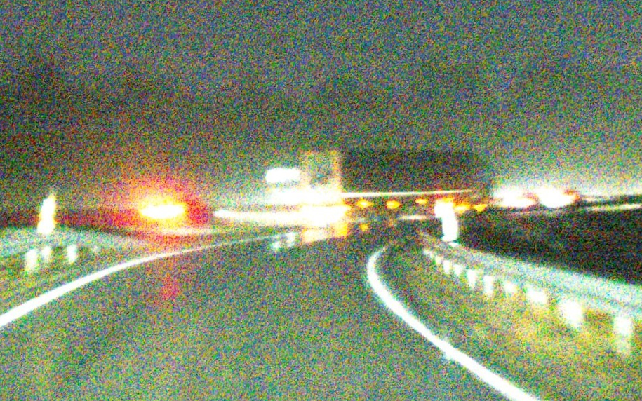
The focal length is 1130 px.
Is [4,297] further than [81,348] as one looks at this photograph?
Yes

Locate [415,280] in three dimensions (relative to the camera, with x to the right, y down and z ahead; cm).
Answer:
(157, 129, 1932)

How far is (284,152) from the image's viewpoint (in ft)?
207

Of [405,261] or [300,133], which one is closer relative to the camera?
[405,261]

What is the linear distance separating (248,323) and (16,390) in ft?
17.5

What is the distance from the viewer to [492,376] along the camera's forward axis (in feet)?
33.2

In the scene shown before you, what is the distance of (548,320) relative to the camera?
494 inches

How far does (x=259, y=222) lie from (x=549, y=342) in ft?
112

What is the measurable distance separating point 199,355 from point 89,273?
9.40 m

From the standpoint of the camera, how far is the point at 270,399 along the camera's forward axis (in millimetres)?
8591

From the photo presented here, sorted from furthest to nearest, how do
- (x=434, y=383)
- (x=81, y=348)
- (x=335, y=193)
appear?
(x=335, y=193), (x=81, y=348), (x=434, y=383)

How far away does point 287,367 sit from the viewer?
9916 millimetres

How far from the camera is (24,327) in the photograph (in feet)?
40.8

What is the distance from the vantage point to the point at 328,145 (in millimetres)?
61985

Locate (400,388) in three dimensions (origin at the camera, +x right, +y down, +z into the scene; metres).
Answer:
(0.64, 1.43, 9.18)

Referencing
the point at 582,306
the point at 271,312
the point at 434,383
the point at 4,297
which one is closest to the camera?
the point at 434,383

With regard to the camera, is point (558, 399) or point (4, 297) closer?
point (558, 399)

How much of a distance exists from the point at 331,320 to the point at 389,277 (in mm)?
6664

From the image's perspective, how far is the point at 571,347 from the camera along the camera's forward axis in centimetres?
1043

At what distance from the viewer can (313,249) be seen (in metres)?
62.8

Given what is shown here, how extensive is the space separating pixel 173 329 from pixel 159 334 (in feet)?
1.72

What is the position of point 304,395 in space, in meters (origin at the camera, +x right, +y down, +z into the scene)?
(-0.13, 1.43, 8.75)

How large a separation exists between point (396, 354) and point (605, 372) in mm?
2360
